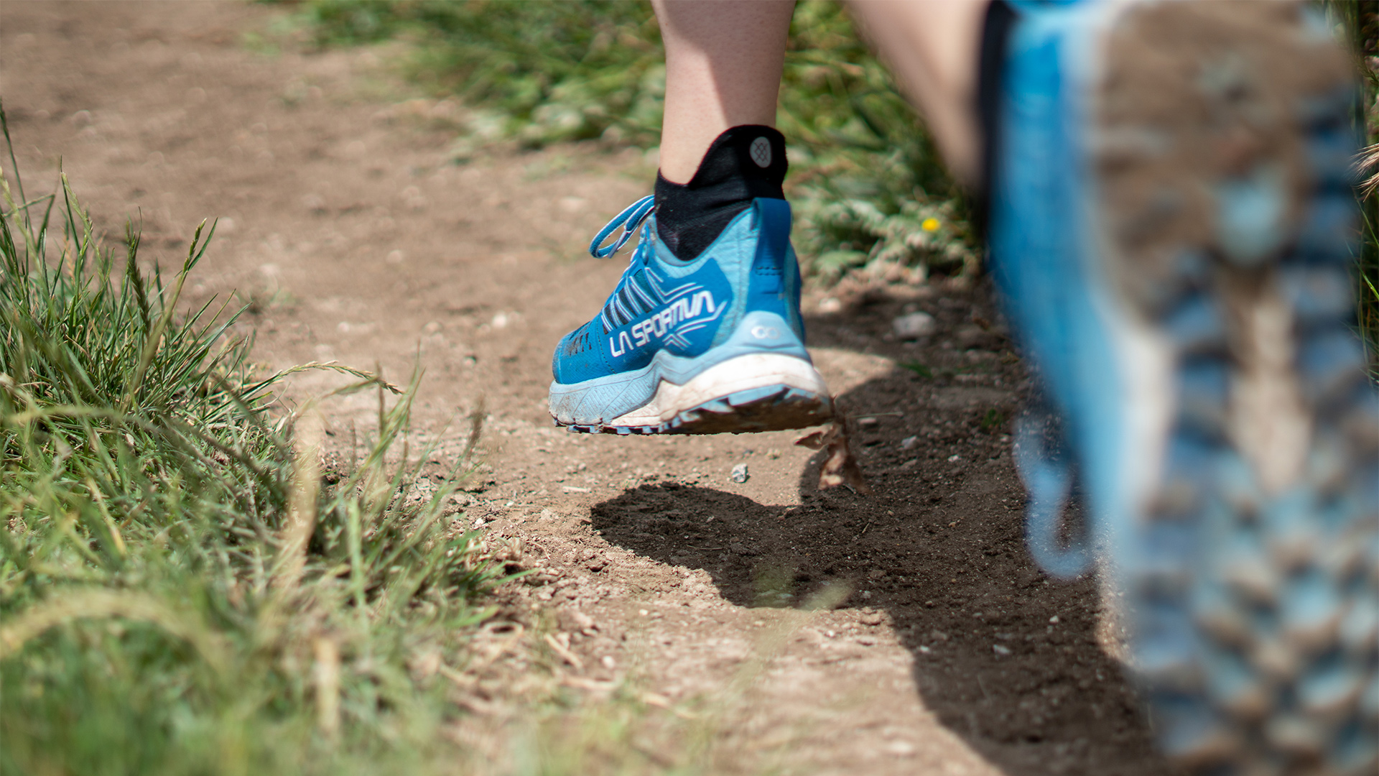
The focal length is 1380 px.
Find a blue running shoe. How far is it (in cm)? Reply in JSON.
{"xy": [694, 337], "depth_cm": 104.3}
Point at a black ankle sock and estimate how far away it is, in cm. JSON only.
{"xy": [720, 188], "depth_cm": 106.3}
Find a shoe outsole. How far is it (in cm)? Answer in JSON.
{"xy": [735, 413], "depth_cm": 100.4}
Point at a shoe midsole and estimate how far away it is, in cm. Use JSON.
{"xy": [725, 384], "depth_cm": 99.9}
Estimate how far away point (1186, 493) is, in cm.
70.8
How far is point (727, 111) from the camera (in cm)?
105.6
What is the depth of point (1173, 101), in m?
0.713
